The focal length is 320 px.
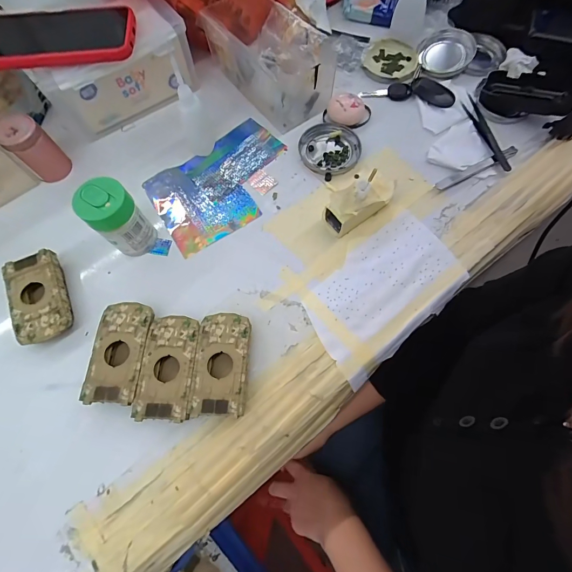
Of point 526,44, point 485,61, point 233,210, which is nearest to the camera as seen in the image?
point 233,210

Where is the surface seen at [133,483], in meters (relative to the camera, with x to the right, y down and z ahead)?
(-0.139, 0.181, 0.294)

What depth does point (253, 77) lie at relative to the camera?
415 millimetres

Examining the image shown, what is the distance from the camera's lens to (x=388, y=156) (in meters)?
0.41

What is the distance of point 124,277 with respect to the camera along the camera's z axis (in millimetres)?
369

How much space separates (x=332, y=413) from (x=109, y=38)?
0.62 m

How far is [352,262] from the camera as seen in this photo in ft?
1.19

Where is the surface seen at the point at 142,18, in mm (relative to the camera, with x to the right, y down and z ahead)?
(-171, -319, 388)

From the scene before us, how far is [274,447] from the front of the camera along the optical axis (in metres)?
0.30

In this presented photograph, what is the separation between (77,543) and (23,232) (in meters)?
0.34

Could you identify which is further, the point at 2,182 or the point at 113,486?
the point at 2,182

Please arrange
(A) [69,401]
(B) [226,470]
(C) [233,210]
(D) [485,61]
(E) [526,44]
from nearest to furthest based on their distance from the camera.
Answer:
(B) [226,470]
(A) [69,401]
(C) [233,210]
(E) [526,44]
(D) [485,61]

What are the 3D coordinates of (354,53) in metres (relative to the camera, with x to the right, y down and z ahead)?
(0.100, -0.339, 0.467)

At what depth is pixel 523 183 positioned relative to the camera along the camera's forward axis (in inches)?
15.15

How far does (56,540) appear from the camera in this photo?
28.4cm

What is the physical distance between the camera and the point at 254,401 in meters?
0.31

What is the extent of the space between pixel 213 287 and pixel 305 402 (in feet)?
0.52

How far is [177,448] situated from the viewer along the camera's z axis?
0.30 meters

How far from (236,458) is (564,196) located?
490mm

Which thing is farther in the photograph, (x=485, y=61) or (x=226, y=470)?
(x=485, y=61)

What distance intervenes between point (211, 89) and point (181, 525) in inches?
20.45

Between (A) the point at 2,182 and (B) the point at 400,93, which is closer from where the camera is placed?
(A) the point at 2,182

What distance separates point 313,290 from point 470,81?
15.31 inches
